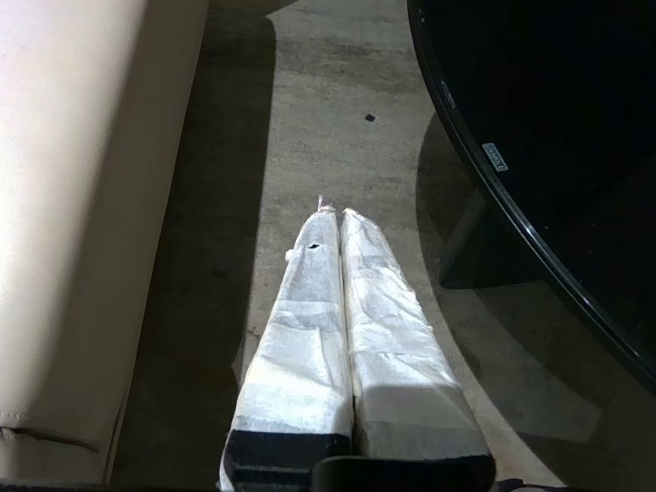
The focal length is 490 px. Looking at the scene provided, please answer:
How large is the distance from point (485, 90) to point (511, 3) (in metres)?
0.12

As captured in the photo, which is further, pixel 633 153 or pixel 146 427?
pixel 146 427

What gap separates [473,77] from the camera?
1.348 feet

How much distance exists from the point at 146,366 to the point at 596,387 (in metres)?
0.67

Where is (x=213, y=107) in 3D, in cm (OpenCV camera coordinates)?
(-22.1, -26.5, 92.0)

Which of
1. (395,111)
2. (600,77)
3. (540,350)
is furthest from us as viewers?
(395,111)

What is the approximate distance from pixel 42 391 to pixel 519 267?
25.10 inches

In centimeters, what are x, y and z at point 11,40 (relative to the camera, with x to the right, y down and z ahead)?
(-23.7, -15.4, 34.8)

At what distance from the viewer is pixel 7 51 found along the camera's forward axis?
34.4 centimetres

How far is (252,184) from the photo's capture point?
2.795ft

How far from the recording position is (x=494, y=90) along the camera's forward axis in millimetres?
408

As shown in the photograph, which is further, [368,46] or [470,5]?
[368,46]

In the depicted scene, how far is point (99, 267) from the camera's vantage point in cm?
35.6

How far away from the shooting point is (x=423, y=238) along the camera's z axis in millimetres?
852

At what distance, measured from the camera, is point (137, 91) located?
0.41 metres

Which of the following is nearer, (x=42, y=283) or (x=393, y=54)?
(x=42, y=283)

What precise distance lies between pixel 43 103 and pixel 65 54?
0.05 metres

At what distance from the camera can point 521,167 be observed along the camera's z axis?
14.70 inches

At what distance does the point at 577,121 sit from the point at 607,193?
0.226 feet

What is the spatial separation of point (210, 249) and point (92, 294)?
1.429 feet

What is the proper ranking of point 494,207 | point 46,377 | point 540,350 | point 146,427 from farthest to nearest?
point 540,350 → point 146,427 → point 494,207 → point 46,377

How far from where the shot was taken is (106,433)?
1.412 ft

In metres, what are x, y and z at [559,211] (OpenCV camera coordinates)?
(0.163, -0.024, 0.360)
